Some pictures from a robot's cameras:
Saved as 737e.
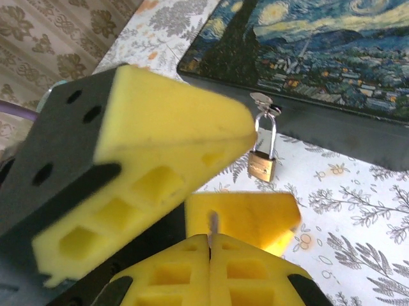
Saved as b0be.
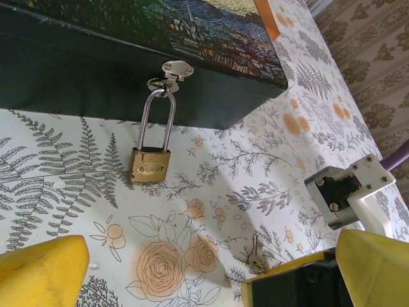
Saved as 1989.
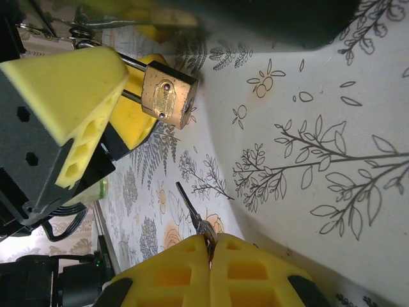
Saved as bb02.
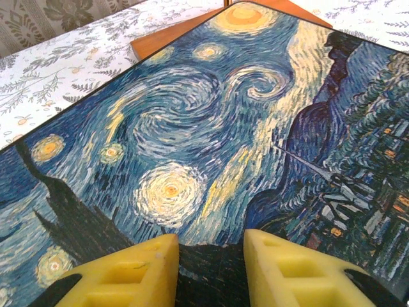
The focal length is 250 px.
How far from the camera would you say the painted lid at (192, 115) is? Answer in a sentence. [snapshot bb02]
That's 13.3cm.
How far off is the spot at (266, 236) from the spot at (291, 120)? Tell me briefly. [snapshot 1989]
About 4.1cm apart.
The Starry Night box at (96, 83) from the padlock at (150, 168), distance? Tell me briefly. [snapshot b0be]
7.0cm
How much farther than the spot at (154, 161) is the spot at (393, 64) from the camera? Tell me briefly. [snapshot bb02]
Something like 2.1cm.
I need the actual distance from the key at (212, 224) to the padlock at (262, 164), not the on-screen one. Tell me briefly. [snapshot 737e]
14.8cm or so.
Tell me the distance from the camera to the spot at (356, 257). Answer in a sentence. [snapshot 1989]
That's 5.9cm.
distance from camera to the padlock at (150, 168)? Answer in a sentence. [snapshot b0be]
It's roughly 19.0cm from the lens.
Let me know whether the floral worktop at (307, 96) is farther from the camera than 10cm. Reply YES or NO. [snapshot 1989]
NO
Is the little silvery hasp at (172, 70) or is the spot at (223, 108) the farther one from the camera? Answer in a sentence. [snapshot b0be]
It would be the spot at (223, 108).
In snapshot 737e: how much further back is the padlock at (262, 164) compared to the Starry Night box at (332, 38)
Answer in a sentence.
It's 5.5cm farther away.
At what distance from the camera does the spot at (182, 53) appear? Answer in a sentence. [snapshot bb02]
The spot at (182, 53) sits about 16.2cm away.
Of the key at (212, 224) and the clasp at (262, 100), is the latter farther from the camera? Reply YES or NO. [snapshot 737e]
YES
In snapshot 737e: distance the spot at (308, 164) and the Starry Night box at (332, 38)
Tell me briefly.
Somewhere around 11.8cm.
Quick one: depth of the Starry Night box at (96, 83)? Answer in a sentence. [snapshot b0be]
It's about 16.1cm away.
